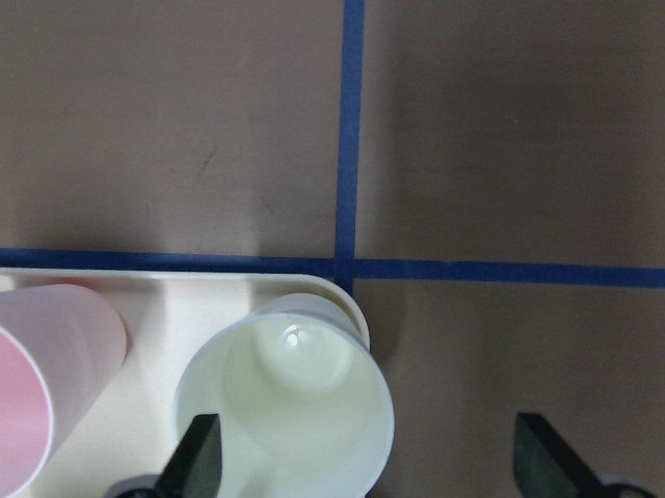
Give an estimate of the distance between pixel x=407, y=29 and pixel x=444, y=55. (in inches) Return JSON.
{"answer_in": 0.8}
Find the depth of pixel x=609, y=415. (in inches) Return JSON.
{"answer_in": 9.9}
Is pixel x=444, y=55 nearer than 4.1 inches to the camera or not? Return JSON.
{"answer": false}
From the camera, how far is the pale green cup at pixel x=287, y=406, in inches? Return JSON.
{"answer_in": 9.8}
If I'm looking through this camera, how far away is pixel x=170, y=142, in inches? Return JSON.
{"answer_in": 9.3}
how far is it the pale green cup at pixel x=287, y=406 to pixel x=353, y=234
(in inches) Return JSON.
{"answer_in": 3.7}
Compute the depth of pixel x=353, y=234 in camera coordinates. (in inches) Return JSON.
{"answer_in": 9.5}
